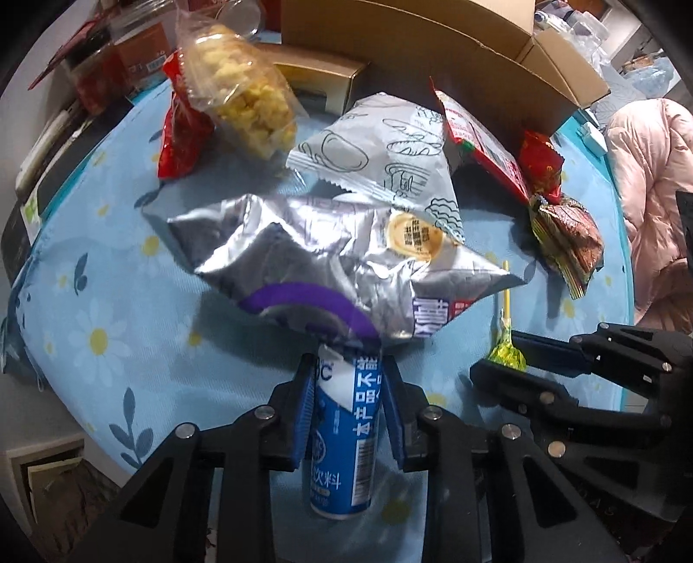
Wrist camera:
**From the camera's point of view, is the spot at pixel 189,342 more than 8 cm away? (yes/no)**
yes

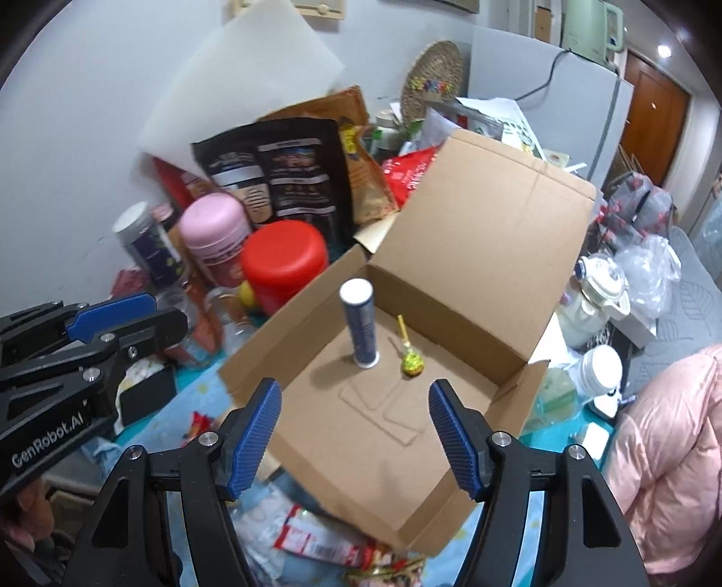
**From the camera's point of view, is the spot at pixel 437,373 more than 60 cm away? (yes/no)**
no

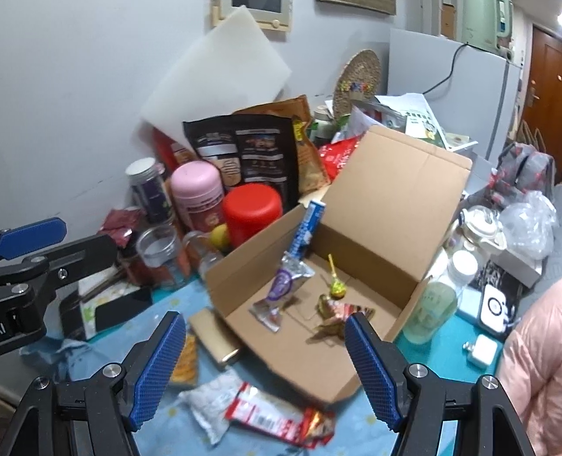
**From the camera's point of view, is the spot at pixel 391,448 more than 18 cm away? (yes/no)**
yes

